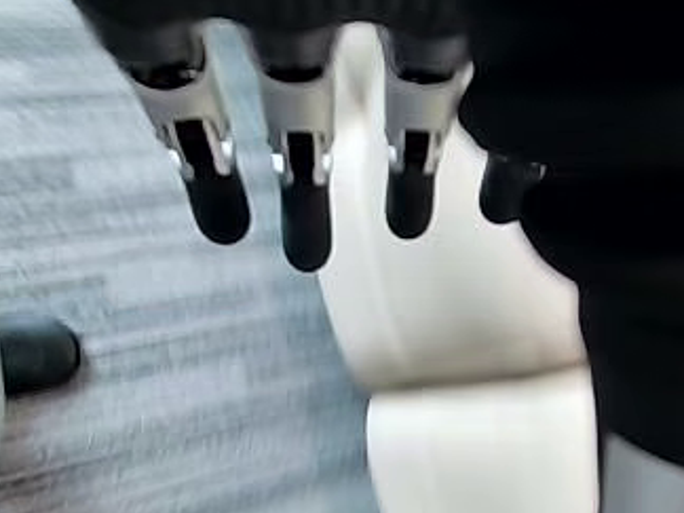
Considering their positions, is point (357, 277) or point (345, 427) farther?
point (345, 427)

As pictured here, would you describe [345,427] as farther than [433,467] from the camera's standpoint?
Yes

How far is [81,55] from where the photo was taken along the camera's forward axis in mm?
660

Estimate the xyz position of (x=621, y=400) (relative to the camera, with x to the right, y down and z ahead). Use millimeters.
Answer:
(29, 15, 63)

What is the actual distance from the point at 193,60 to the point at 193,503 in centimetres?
54.2

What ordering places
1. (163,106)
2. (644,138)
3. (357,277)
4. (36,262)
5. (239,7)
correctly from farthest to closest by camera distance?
(36,262), (357,277), (163,106), (239,7), (644,138)

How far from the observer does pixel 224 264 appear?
2.146ft

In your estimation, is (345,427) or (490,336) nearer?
(490,336)

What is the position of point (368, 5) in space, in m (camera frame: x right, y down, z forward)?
(0.003, -0.026, 0.072)

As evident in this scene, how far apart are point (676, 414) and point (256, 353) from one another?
599 millimetres

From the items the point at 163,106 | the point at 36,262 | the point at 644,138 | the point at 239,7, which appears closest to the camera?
the point at 644,138

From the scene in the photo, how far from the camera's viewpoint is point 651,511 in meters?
0.065

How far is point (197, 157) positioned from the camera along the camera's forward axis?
15.1 cm

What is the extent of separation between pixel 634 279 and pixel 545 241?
0.033 ft

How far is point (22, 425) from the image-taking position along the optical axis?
55.8 centimetres

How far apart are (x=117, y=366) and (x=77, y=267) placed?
98 millimetres

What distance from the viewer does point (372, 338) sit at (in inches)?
17.85

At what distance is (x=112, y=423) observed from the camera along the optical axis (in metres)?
0.581

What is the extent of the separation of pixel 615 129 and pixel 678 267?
13mm

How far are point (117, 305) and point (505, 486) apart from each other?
1.349 ft

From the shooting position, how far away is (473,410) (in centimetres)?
37.5

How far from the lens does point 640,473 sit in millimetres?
64

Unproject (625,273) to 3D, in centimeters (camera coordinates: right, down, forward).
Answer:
(2.6, 0.2, 5.7)
